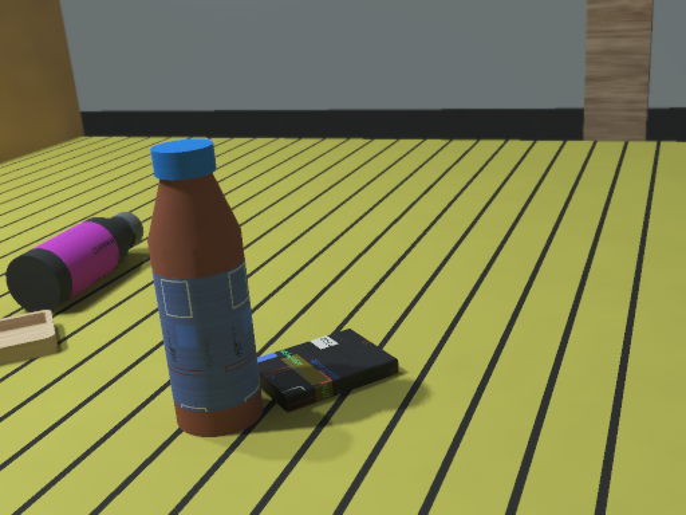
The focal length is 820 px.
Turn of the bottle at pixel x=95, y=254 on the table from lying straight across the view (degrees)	73
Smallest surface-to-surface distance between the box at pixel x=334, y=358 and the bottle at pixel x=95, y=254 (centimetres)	18.1
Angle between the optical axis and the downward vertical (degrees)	70
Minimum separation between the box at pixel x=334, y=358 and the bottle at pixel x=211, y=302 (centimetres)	0.6
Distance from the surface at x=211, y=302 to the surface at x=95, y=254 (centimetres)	25.9
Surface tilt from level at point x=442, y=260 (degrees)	0
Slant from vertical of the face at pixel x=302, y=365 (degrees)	90
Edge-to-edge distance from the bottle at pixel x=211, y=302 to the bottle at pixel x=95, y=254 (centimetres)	17.9
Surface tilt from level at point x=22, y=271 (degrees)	90
